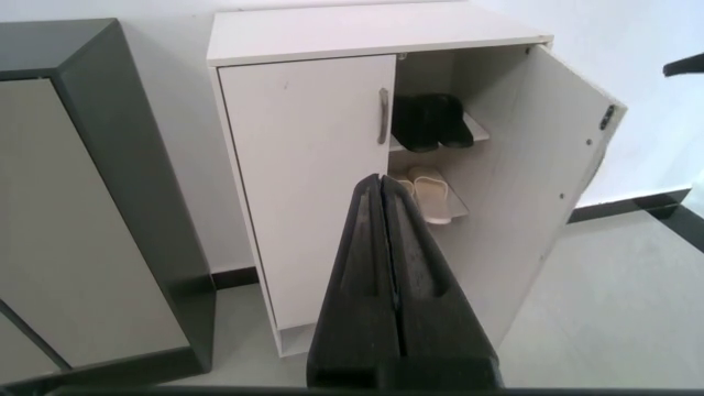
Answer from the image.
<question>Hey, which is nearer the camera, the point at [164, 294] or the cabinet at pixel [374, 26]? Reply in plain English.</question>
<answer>The cabinet at pixel [374, 26] is closer to the camera.</answer>
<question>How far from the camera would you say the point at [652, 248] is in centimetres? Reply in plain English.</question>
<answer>120.1 cm or so.</answer>
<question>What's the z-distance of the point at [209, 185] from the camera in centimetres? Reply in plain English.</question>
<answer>It's about 82.3 cm away.</answer>
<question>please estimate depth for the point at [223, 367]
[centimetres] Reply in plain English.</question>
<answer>About 86.6 cm from the camera.</answer>
